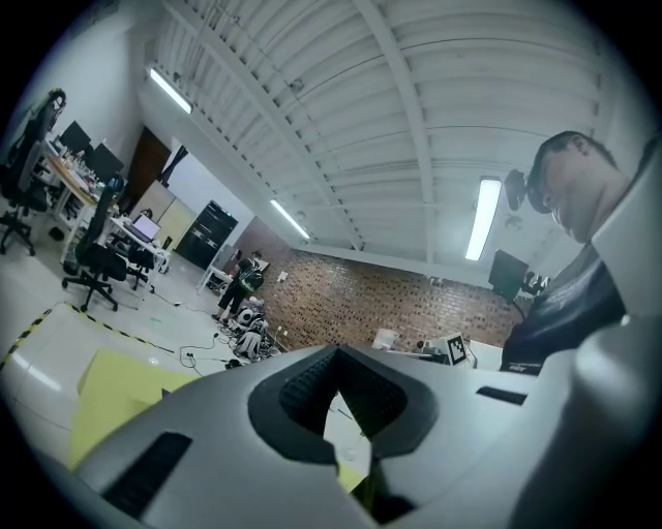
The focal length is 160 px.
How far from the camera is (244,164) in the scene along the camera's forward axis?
2650 millimetres

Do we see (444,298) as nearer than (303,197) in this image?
Yes

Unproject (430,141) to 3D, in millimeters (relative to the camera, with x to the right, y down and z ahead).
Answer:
(965, -1242, 1159)

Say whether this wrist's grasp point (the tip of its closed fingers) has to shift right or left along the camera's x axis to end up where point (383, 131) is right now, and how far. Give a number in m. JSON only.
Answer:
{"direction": "right", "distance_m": 0.512}

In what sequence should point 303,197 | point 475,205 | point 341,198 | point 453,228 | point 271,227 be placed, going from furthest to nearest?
point 271,227, point 303,197, point 341,198, point 453,228, point 475,205

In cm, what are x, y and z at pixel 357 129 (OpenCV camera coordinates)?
(26.2, -150.8, 139.9)

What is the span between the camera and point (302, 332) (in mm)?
3108

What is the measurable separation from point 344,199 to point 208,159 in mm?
3131

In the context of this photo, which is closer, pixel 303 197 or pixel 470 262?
pixel 470 262

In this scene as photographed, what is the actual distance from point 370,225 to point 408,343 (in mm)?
2126

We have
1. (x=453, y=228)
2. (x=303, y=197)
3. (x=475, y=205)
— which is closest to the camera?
(x=475, y=205)

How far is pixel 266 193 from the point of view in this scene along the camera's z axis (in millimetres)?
3201

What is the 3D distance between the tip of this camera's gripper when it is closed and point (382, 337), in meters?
2.367

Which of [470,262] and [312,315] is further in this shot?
[312,315]

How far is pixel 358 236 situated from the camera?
3.317 metres

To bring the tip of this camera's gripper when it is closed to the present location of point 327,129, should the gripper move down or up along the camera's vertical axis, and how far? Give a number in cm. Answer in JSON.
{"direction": "up", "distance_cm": 169.1}

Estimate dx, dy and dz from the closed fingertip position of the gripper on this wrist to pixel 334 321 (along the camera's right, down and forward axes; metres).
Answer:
(0.010, 1.033, 2.787)

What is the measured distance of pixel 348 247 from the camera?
3.809m

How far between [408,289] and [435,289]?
1.531 ft

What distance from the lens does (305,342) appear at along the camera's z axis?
9.669 ft

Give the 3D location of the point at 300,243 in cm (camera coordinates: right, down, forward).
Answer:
(-101.7, -68.0, 469.6)

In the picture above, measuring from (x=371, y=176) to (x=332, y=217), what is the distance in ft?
4.586

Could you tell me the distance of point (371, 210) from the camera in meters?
2.472

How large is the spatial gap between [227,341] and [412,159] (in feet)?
11.644

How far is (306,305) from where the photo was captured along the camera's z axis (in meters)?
3.430

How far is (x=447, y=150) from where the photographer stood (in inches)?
45.01

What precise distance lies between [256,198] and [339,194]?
2.216 metres
